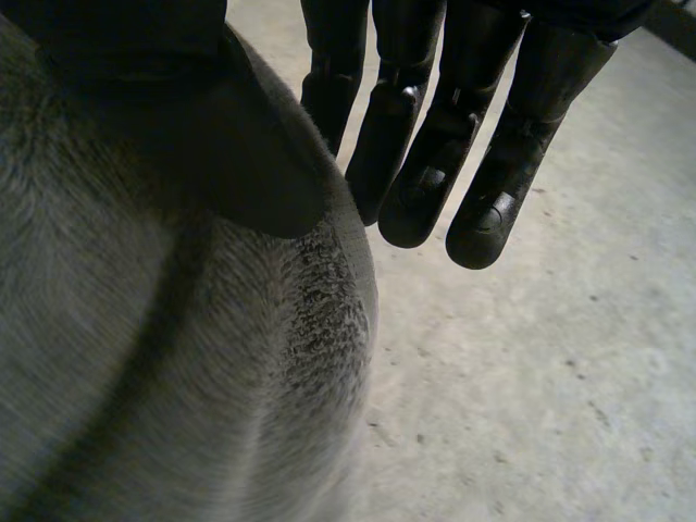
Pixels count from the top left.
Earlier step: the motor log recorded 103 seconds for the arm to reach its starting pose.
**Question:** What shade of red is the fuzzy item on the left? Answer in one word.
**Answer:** Grey

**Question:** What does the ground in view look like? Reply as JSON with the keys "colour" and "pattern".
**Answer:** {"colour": "light grey", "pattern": "speckled with dark marks"}

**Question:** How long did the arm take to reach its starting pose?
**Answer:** 103 seconds

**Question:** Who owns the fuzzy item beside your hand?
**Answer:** I can't tell who owns it from what I see.

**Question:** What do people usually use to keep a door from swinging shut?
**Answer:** A doorstop

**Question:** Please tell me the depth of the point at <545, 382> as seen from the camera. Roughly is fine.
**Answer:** About 590 mm.

